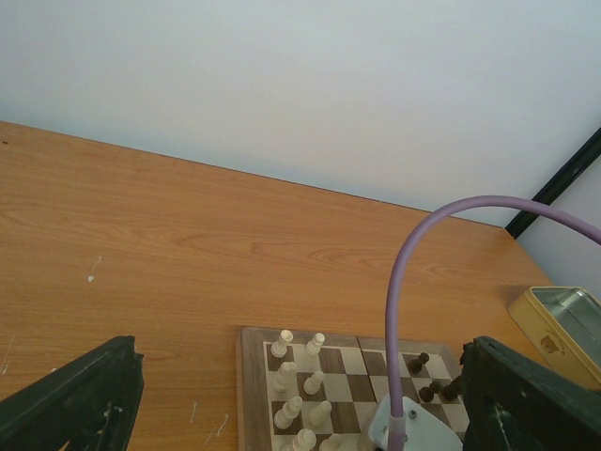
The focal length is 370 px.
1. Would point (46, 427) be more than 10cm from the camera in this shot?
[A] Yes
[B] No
B
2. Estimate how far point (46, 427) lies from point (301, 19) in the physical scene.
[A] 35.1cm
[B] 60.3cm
B
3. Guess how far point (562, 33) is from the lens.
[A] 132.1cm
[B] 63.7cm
B
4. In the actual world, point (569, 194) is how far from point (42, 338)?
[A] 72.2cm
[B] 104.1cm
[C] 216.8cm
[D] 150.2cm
B
